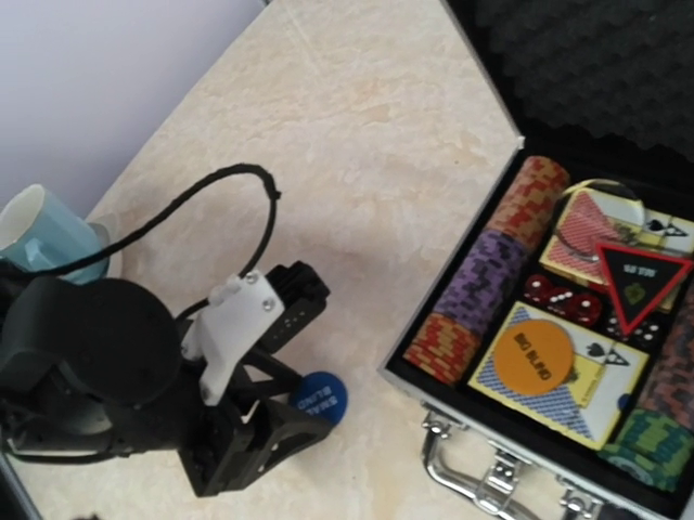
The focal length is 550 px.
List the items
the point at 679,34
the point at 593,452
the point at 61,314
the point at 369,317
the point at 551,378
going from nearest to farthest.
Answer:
the point at 61,314 → the point at 679,34 → the point at 593,452 → the point at 551,378 → the point at 369,317

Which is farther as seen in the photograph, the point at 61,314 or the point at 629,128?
the point at 629,128

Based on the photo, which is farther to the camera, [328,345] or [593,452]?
[328,345]

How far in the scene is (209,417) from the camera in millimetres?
309

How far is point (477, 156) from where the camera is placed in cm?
46.1

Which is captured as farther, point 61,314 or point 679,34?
point 679,34

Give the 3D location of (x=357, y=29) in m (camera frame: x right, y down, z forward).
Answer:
(0.019, -0.284, 0.651)

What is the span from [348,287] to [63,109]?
18.76 inches

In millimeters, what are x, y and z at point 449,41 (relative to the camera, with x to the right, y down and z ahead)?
(115, -233, 561)

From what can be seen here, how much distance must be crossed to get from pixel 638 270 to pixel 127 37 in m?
0.684

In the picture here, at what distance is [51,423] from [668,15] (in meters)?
0.346

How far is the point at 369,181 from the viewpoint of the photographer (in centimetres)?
50.0

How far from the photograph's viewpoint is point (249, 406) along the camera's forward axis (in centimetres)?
32.7

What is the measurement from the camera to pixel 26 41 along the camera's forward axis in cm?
59.7

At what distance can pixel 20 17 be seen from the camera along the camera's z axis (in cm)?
58.2

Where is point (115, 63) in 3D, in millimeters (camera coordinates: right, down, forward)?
(-307, -267, 695)

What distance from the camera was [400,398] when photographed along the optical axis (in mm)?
376

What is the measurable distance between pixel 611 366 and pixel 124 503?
39.1cm

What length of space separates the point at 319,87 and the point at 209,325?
1.299ft

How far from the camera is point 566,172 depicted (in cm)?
37.1

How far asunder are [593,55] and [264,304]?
9.05 inches

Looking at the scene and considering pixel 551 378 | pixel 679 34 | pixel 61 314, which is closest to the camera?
pixel 61 314

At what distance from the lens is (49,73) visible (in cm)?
63.1
